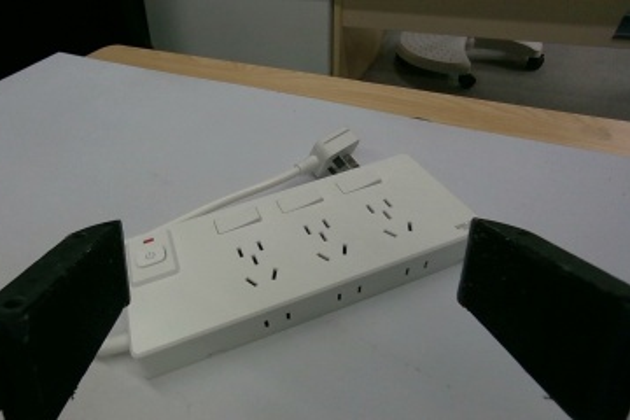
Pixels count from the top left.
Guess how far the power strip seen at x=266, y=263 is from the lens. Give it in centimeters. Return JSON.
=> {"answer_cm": 22.0}
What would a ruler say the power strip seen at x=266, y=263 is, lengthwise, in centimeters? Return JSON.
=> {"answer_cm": 20.8}
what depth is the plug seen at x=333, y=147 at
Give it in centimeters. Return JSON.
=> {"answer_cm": 28.4}
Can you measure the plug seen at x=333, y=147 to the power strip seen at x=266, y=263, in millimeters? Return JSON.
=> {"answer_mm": 112}
